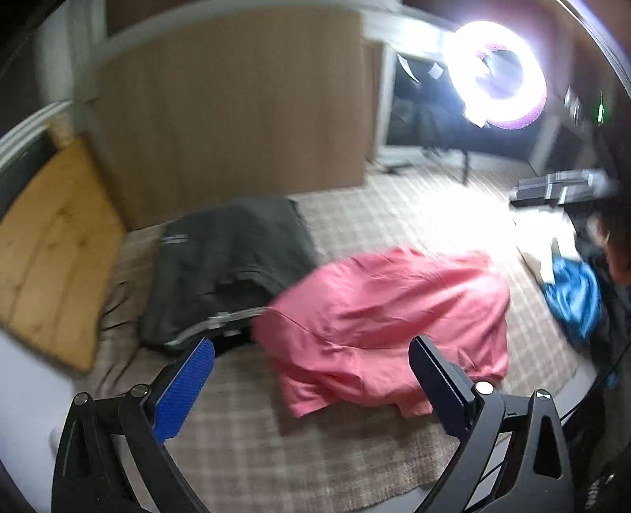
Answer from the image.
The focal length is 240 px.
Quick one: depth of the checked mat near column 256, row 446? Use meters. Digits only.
0.215
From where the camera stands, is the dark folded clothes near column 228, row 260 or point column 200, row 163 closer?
dark folded clothes near column 228, row 260
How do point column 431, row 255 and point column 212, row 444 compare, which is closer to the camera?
point column 212, row 444
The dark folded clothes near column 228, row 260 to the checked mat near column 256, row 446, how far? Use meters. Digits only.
0.240
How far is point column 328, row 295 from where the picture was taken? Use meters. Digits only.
0.300
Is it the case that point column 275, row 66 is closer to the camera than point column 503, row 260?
yes
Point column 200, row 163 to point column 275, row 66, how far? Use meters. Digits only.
0.238
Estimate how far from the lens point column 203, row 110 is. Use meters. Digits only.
0.347
